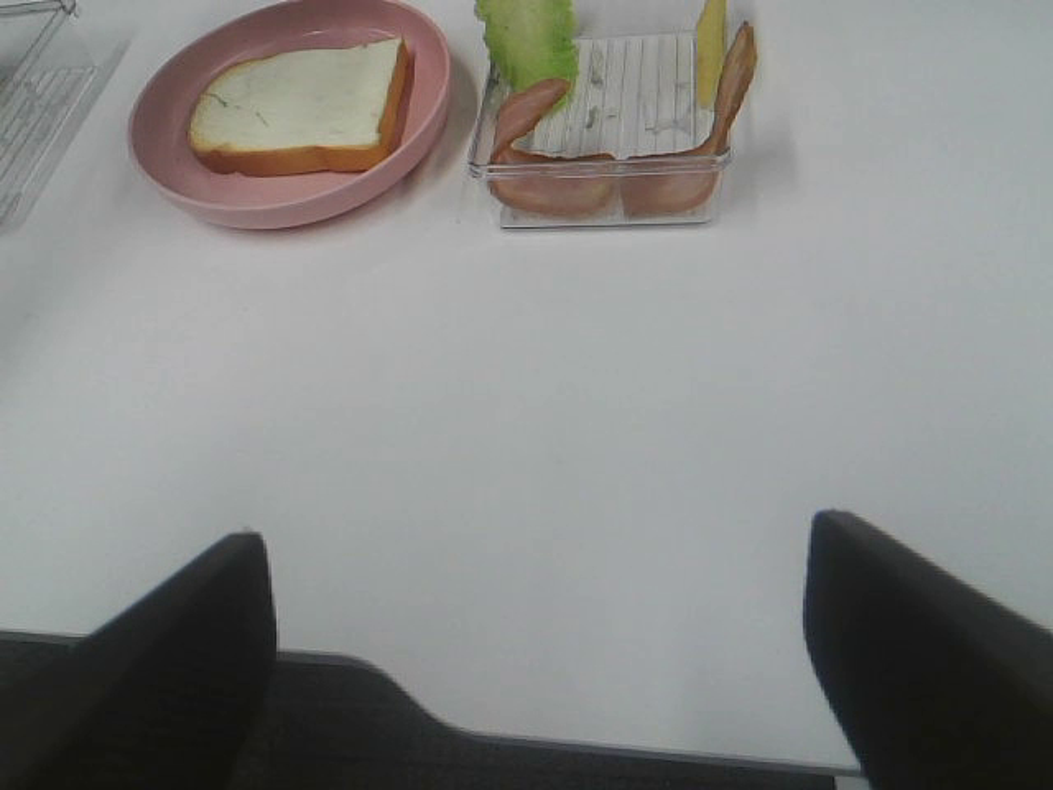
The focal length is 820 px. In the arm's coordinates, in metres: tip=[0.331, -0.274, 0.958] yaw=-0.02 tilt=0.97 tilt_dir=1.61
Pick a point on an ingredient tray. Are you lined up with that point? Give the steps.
Ingredient tray: pixel (634, 99)
Going straight down, the gripper lands: below the picture
Error right in the picture ≈ 0.054 m
Error up in the picture ≈ 0.374 m
Picture right, in the arm's axes = (cos(yaw), sin(yaw)) = (cos(-0.02), sin(-0.02)) = (1.000, -0.020)
Picture up, in the arm's axes = (-sin(yaw), cos(yaw)) = (0.020, 1.000)
Move = error right × picture right + error up × picture up = 0.054 × (1.000, -0.020) + 0.374 × (0.020, 1.000) = (0.061, 0.373) m
Goal = tip + move = (0.331, -0.274) + (0.061, 0.373) = (0.392, 0.099) m
Length of the move = √(0.061² + 0.373²) = 0.378 m
Lined up (within 0.02 m)? 0.378 ≥ 0.02, so no
